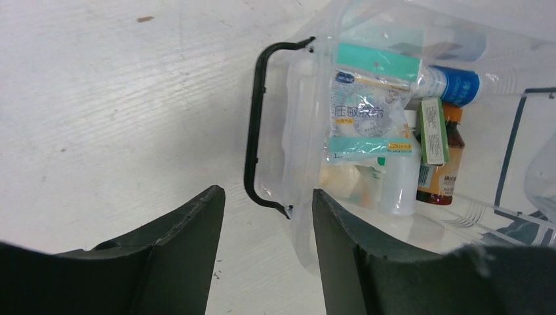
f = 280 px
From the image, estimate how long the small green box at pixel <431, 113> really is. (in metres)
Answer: 0.058 metres
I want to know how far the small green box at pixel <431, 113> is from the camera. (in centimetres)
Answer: 24.7 centimetres
